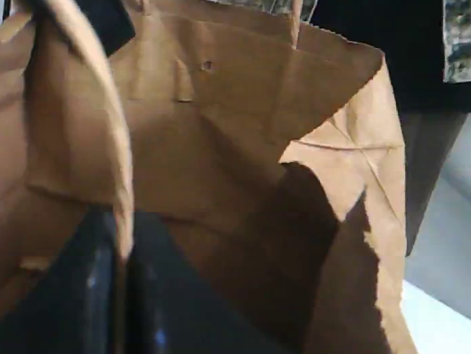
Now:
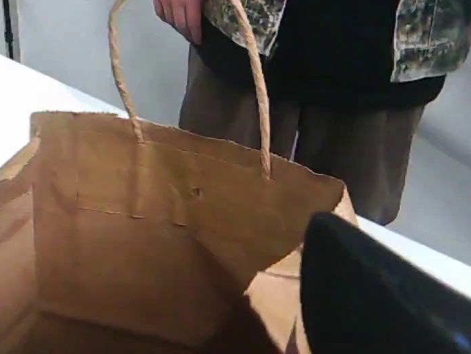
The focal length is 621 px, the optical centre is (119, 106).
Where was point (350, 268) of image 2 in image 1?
on the gripper
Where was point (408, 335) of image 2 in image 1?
on the gripper
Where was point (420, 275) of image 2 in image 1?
on the gripper
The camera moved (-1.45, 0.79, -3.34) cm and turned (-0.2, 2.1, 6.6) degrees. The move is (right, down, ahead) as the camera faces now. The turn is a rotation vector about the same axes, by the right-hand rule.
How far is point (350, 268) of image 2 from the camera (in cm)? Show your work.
In image 1: it moves with the camera, so can't triangulate
Depth by eye ≈ 9.8 cm
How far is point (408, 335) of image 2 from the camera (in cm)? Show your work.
In image 1: it moves with the camera, so can't triangulate
Depth by eye ≈ 8.1 cm
